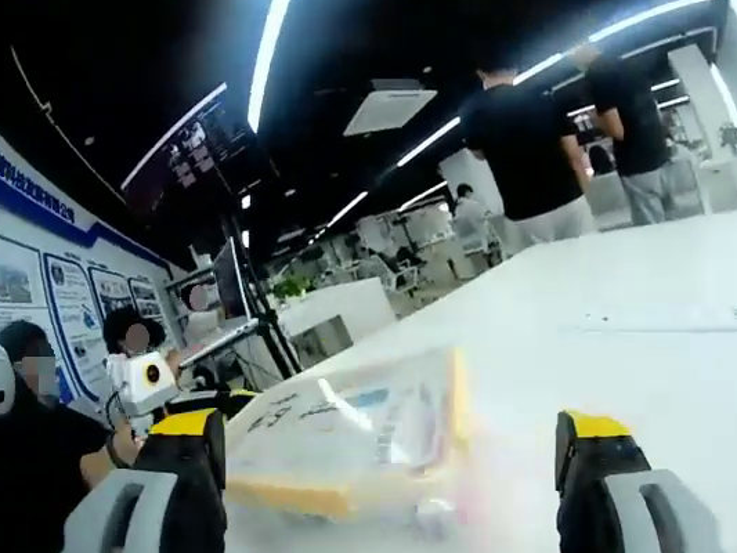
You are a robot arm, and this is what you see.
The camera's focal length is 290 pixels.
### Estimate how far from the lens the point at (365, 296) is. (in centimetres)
It's about 213.3 cm away.

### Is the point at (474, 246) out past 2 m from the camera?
Yep.

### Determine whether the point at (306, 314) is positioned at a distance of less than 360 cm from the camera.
Yep.

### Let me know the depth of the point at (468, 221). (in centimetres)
327.8 cm.

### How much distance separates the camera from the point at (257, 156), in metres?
It's about 0.748 m away.

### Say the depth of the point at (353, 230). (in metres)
I'd estimate 4.958 m.

